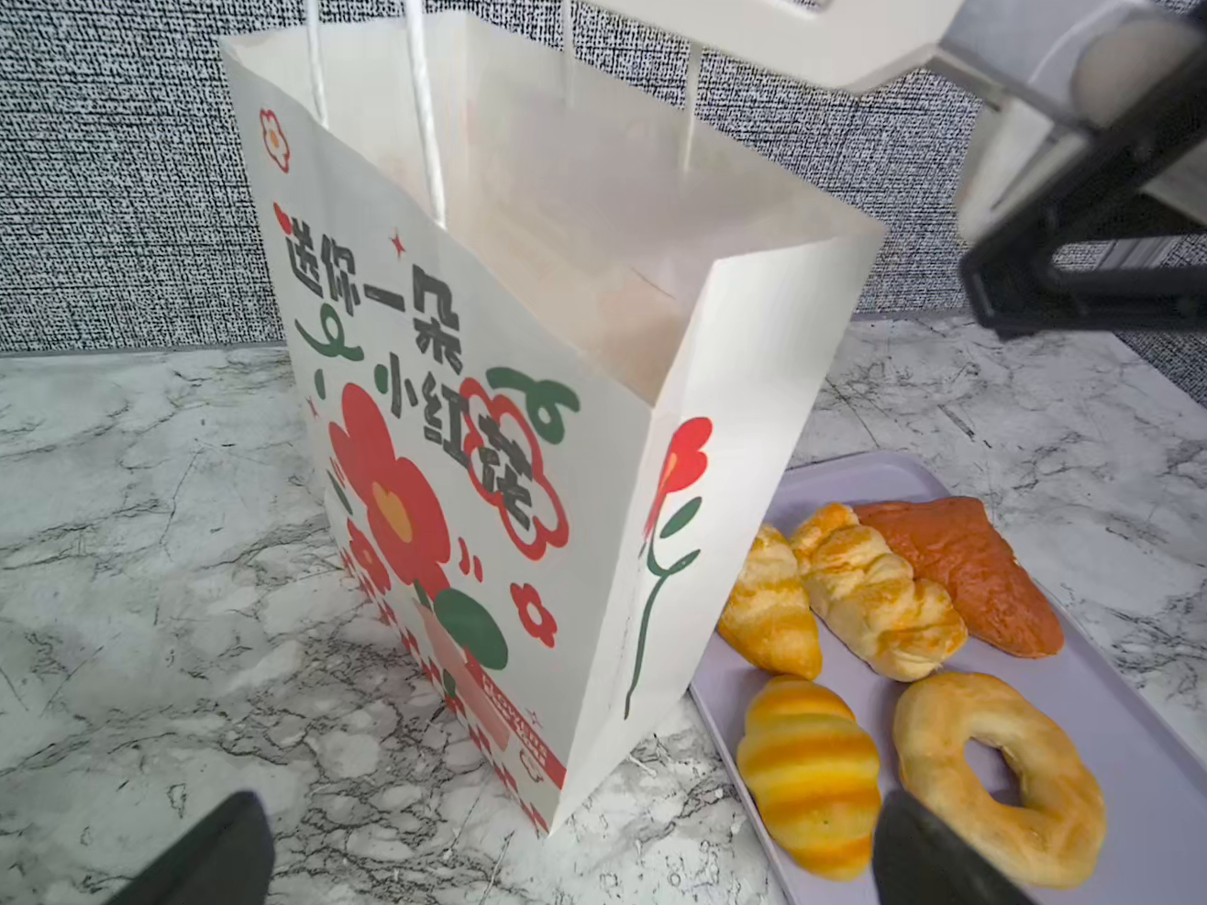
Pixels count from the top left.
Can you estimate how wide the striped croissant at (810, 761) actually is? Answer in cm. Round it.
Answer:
6 cm
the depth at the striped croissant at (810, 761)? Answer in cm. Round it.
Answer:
30 cm
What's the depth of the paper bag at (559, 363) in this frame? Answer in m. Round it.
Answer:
0.14 m
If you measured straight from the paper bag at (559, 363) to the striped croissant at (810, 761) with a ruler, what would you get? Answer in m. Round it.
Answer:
0.25 m
